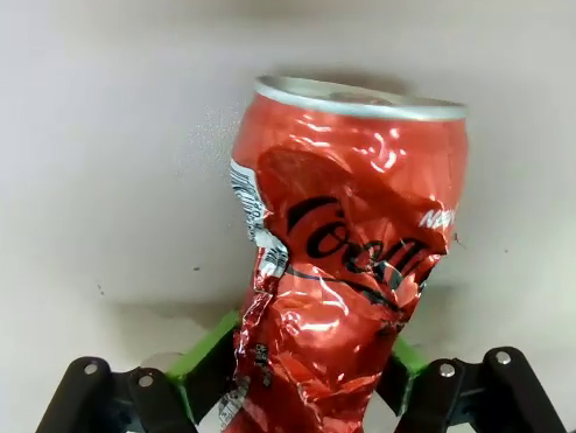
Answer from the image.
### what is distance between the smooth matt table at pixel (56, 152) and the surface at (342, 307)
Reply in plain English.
distance from the smooth matt table at pixel (56, 152) to the surface at (342, 307) is roughly 0.104 m

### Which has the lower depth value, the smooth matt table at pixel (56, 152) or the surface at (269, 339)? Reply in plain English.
Between the smooth matt table at pixel (56, 152) and the surface at (269, 339), the lens is nearest to the surface at (269, 339).

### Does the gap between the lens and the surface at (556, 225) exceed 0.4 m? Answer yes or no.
No.

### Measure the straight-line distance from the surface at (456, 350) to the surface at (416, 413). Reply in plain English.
Measured point to point, the surface at (456, 350) and the surface at (416, 413) are 0.083 m apart.

